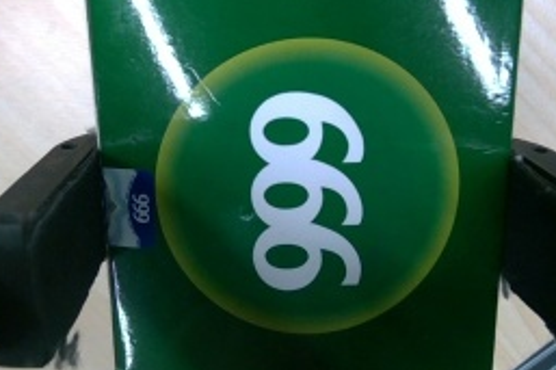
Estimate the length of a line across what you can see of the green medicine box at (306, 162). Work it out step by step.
True size ≈ 6.7 cm
Opposite edges: (102, 162), (507, 162)
Apparent size = 507 − 102 = 405 px
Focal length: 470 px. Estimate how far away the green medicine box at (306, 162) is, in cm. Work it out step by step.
Depth = focal length × true size ÷ apparent size = 470 × 6.7 ÷ 405 = 7.8 cm
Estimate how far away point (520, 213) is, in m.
0.076
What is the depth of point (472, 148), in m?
0.076
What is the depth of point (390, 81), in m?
0.074
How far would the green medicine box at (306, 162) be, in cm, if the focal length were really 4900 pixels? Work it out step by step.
Depth = focal length × true size ÷ apparent size = 4900 × 6.7 ÷ 405 = 81.1 cm
